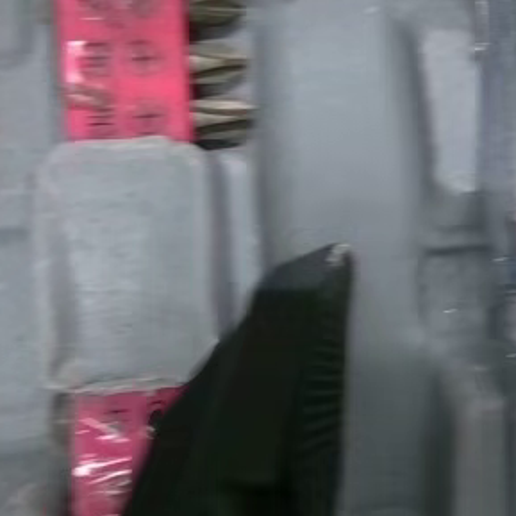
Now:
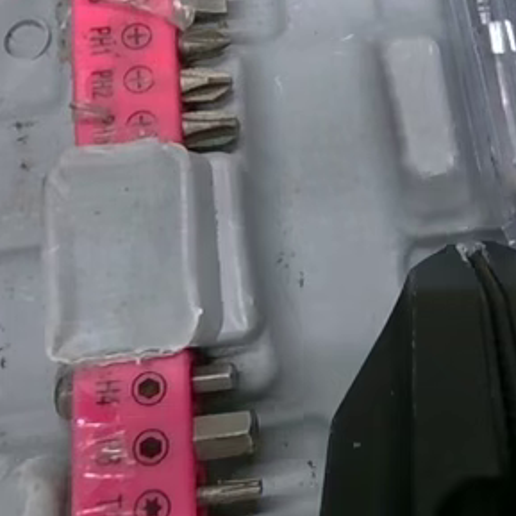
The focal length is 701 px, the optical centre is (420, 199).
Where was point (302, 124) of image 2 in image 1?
[318, 110]
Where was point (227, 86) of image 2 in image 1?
[241, 68]
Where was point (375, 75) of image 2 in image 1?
[402, 61]
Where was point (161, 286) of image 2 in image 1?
[173, 310]
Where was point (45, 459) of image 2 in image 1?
[40, 487]
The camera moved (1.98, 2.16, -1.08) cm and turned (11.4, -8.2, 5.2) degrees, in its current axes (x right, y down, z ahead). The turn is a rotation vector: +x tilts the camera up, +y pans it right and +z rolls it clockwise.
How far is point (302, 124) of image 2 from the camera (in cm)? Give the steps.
Same point in image 1: (318, 110)
Lens distortion: small
Corrected for the turn = (318, 110) rotated by (-11.4, 8.2, -5.2) degrees = (418, 255)
Shift in y = 255 - 124 = 131 px
Pixels from centre = 255 - 199 = 56 px
Depth = (focal length * move down - pixels from centre * move ahead) / shift = (701 * 2.16 - 56 * (-1.08)) / 131 = (1514.16 - (-60.48)) / 131 = 1574.64 / 131 = 12.0 cm
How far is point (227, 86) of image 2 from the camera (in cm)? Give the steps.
Same point in image 1: (241, 68)
Lens distortion: small
Corrected for the turn = (241, 68) rotated by (-11.4, 8.2, -5.2) degrees = (342, 222)
Shift in y = 222 - 86 = 136 px
Pixels from centre = 222 - 199 = 23 px
Depth = (focal length * move down - pixels from centre * move ahead) / shift = (701 * 2.16 - 23 * (-1.08)) / 136 = (1514.16 - (-24.84)) / 136 = 1539 / 136 = 11.3 cm
